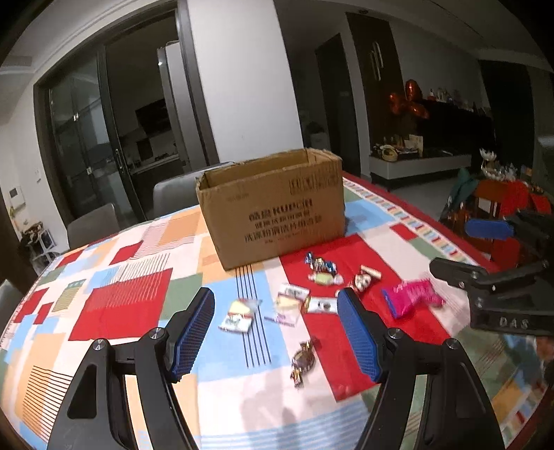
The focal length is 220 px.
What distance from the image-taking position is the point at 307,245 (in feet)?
1.263

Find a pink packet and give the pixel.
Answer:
(411, 298)

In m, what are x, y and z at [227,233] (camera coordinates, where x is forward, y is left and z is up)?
(0.334, 0.078, -0.012)

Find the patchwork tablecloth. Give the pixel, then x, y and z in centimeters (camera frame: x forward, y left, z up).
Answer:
[131,298], at (33.6, 28.6, -14.1)

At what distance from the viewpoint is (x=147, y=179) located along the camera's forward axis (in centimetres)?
302.5

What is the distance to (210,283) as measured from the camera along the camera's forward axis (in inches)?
13.66

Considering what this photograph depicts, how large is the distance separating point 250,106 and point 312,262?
4.216 ft

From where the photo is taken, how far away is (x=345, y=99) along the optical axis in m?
2.548

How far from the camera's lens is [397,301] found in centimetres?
22.3

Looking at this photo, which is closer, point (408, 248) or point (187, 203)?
point (408, 248)

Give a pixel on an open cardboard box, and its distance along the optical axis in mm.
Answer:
(275, 207), 334 mm

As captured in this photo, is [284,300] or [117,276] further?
[117,276]

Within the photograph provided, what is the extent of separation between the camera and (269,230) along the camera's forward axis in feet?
1.152

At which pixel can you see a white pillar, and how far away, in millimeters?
[240,84], 1192 millimeters

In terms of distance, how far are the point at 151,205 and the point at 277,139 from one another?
2782 millimetres

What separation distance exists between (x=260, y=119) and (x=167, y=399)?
4.918 ft

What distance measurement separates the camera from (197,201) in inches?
30.54

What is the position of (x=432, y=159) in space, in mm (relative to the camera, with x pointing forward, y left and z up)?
(2134, -1963, 854)

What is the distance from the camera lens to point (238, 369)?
0.202 meters

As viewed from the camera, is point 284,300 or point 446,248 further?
point 446,248

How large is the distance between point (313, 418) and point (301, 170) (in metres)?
0.317
